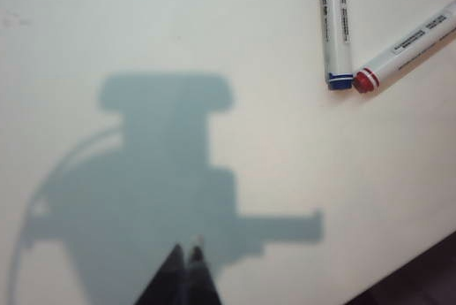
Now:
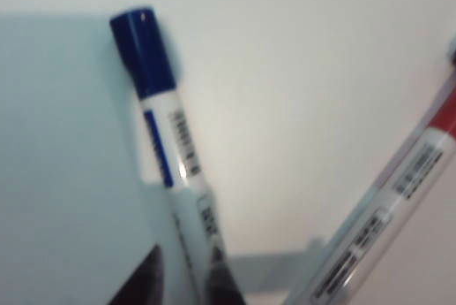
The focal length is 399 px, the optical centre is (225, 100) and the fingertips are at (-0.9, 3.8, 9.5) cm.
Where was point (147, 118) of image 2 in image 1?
out of view
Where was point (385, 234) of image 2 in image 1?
[446, 25]
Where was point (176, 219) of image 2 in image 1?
out of view
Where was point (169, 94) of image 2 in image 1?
out of view
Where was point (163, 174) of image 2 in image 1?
out of view
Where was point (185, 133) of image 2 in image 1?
out of view
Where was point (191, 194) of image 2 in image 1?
out of view
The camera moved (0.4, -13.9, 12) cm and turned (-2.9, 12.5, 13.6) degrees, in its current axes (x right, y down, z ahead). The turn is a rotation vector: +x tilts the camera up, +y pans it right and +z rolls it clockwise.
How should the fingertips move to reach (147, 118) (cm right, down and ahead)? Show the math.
In image 1: out of view, so can't triangulate
Depth ≈ 14.7 cm
Right of the camera = (x - centre x) · depth / focal length = (147 - 225) · 14.7 / 399 = -2.9 cm
Down from the camera = (y - centre y) · depth / focal length = (118 - 100) · 14.7 / 399 = 0.7 cm
From the fingertips = (right, down, depth) - fingertips = (-2.9, 0.7, 14.7) - (-0.9, 3.8, 9.5) = (-2.0, -3.1, 5.2) cm
Between the fingers? no
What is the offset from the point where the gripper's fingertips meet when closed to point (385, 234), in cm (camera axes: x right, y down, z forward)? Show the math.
In image 1: (446, 25)
Lens distortion: small
Without the rotation = (446, 25) rotated by (2.9, -12.5, -13.6) degrees = (322, -26)
Parallax in y = -26 - 234 = -260 px
Pixels from centre = -26 - 100 = -126 px
Depth = (focal length · move down - pixels from centre · move ahead) / parallax = (399 · (-13.9) - (-126) · 12) / (-260) = (-5546.1 - (-1512)) / (-260) = -4034.1 / (-260) = 15.5 cm
Right of the camera = (x - centre x) · depth / focal length = (385 - 225) · 15.5 / 399 = 6.2 cm
Down from the camera = (y - centre y) · depth / focal length = (234 - 100) · 15.5 / 399 = 5.2 cm
From the fingertips = (right, down, depth) - fingertips = (6.2, 5.2, 15.5) - (-0.9, 3.8, 9.5) = (7.1, 1.4, 6.0) cm
Between the fingers? no
